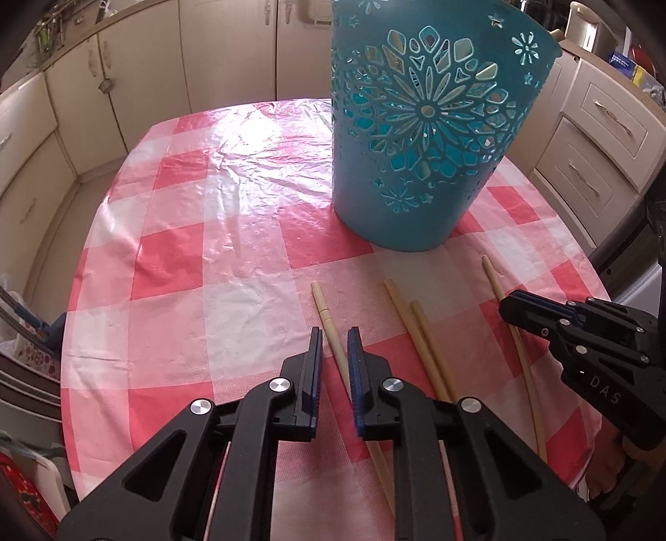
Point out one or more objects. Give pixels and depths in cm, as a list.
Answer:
- desk (233,258): 15.3 cm
- tall teal basket (416,166): 11.0 cm

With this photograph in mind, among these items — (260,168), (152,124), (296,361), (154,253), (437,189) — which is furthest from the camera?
(152,124)

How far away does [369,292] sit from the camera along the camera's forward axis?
14.9cm

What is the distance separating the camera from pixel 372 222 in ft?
0.511

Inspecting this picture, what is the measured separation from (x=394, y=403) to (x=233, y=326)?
0.307 ft

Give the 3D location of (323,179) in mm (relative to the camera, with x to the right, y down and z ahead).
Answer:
(-6, -76, 204)

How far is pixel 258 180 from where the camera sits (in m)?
0.197

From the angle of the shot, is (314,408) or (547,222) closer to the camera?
(314,408)

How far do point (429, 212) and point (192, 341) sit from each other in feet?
0.487

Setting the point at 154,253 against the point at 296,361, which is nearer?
the point at 296,361

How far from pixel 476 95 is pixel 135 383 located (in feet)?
0.690

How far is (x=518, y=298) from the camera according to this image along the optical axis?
12.8cm

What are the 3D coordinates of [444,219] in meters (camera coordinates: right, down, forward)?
(0.068, -0.031, 0.142)

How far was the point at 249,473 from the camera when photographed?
0.041 metres

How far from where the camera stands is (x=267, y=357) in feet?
0.397

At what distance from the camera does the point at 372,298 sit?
0.481 ft

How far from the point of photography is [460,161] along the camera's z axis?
10.1cm

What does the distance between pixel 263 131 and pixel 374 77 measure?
0.656ft
